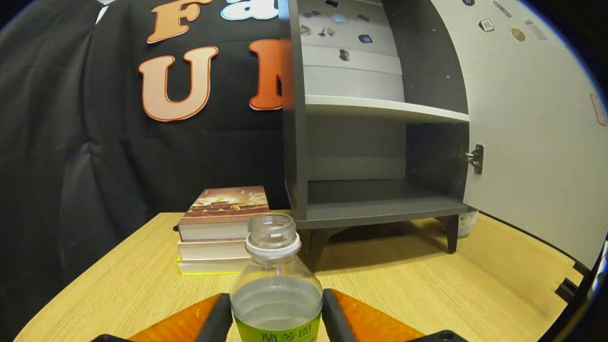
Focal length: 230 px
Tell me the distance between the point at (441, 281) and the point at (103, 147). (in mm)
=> 1145 millimeters
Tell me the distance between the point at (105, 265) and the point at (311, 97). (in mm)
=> 590 millimeters
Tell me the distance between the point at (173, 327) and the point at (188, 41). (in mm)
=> 954 millimeters
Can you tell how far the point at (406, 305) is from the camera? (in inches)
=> 11.1 inches
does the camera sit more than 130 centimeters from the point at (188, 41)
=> no
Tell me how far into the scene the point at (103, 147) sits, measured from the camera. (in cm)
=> 64.1 centimeters
